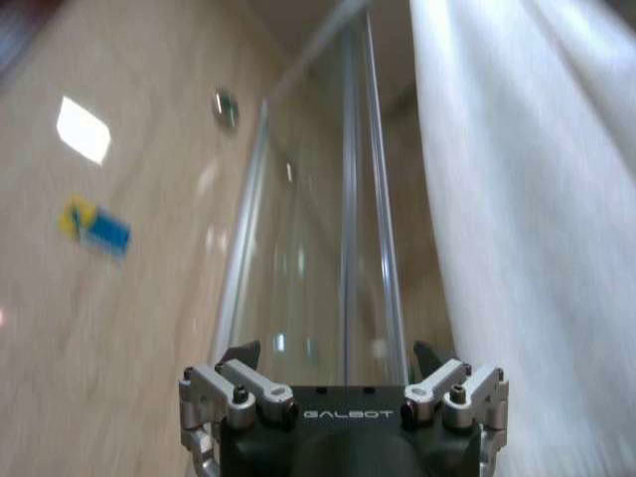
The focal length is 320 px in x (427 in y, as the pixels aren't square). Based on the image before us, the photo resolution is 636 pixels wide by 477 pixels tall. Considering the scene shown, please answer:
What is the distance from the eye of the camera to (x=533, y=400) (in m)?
0.279

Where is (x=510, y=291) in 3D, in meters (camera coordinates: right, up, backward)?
(0.186, -0.033, -0.320)

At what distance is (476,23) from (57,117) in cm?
81.0

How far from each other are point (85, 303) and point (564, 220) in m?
0.722

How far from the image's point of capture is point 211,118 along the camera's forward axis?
3.139 feet

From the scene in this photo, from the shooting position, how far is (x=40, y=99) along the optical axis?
25.23 inches

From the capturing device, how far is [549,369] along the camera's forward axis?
279 millimetres

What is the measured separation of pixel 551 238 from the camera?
309 millimetres

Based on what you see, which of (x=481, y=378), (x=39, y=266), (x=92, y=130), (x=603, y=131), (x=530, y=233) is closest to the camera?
(x=481, y=378)

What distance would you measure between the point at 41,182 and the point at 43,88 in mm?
162

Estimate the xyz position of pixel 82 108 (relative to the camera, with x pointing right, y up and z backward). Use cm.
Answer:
(-50.7, 22.2, -69.4)

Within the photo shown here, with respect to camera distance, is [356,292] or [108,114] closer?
[356,292]

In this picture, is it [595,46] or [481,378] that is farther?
[595,46]

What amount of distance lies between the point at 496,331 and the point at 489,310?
0.057ft

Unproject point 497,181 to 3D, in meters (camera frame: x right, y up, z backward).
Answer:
(0.205, 0.057, -0.377)

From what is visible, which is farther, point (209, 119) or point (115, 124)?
point (209, 119)

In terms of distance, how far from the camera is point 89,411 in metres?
0.549

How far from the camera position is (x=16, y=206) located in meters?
0.563

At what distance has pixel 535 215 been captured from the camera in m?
0.328

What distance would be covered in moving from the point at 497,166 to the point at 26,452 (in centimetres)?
71.6

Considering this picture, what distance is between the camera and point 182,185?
813 mm

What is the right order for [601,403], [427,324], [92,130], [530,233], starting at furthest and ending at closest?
[427,324] → [92,130] → [530,233] → [601,403]

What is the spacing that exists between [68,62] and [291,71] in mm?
594
